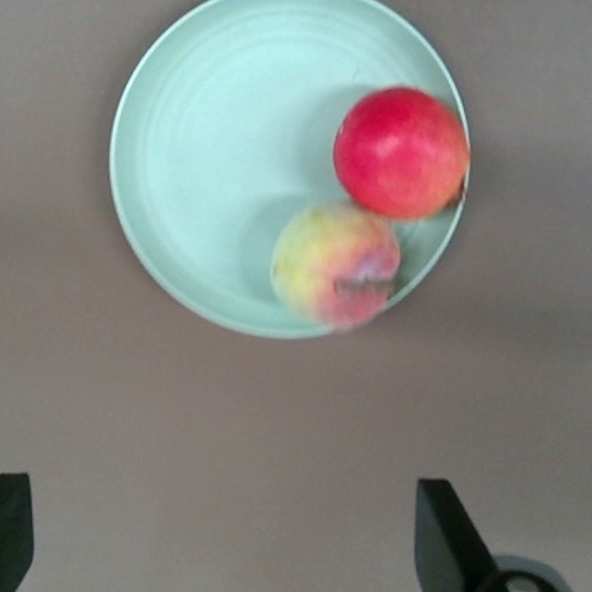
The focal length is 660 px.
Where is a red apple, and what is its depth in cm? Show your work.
Position in the image: (400, 152)
Edge pixels: (333, 152), (469, 152)
Size in the image = 469 - 333 = 136 px
True size ~ 8.1 cm
Distance from the camera = focal length * true size / size in the image = 660 * 8.1 / 136 = 39.3 cm
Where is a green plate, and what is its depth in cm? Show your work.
Position in the image: (236, 102)
Edge pixels: (140, 61), (344, 195)
Size in the image = sqrt((344 - 140)**2 + (195 - 61)**2) = 244 px
True size ~ 15.7 cm
Distance from the camera = focal length * true size / size in the image = 660 * 15.7 / 244 = 42.5 cm
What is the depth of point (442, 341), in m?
0.479
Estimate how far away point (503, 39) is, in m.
0.414
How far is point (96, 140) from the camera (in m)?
0.434
